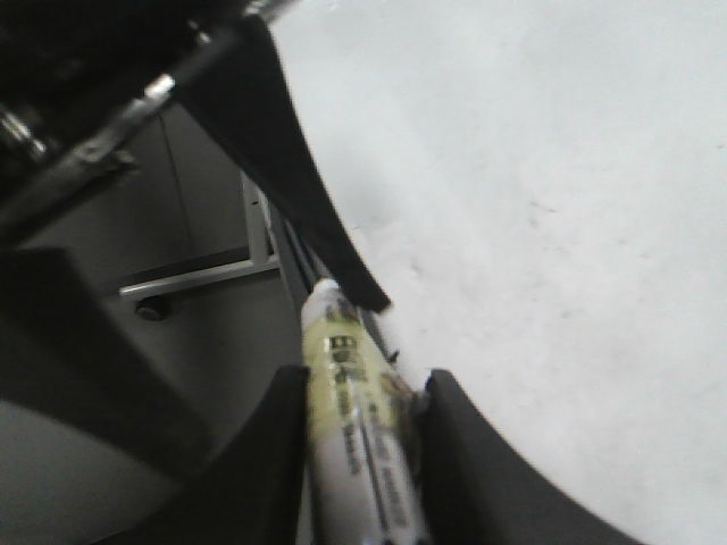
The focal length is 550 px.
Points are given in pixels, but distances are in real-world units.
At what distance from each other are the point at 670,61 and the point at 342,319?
17.2 centimetres

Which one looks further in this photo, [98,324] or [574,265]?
[574,265]

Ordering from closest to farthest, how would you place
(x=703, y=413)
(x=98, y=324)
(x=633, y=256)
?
1. (x=98, y=324)
2. (x=703, y=413)
3. (x=633, y=256)

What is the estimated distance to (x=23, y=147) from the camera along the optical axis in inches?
4.62

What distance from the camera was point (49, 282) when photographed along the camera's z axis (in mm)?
117

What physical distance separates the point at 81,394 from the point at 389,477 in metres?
0.083

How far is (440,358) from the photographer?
234 millimetres

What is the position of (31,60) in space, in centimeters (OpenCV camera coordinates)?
(-6.4, -3.8, 10.7)

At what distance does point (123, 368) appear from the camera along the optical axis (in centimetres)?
13.4

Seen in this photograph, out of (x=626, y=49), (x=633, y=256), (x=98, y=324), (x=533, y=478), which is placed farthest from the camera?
(x=626, y=49)

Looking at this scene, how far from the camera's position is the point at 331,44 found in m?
0.337

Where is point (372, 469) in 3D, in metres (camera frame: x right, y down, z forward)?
(0.001, 0.030, 0.079)

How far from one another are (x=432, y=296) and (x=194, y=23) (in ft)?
0.510

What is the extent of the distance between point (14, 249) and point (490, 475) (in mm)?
101

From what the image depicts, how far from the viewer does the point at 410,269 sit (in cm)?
25.5

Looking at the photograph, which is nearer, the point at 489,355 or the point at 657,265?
the point at 657,265

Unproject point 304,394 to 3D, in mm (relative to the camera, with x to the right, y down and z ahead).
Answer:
(-12, 25, 102)

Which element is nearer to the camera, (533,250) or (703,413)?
(703,413)

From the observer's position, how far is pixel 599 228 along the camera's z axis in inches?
8.13

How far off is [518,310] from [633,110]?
0.086m

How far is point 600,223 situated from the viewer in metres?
0.207

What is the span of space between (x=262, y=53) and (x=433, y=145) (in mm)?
154

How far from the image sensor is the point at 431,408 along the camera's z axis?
3.84 inches
